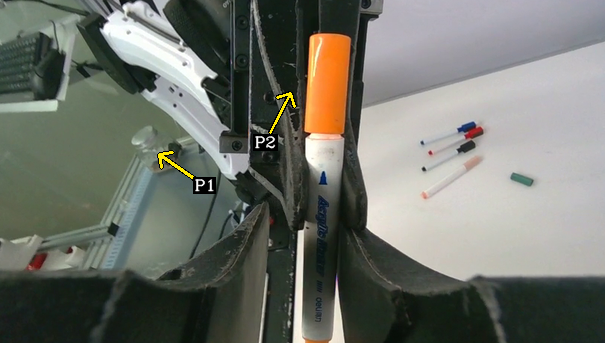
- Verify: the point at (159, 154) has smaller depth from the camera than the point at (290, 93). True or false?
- false
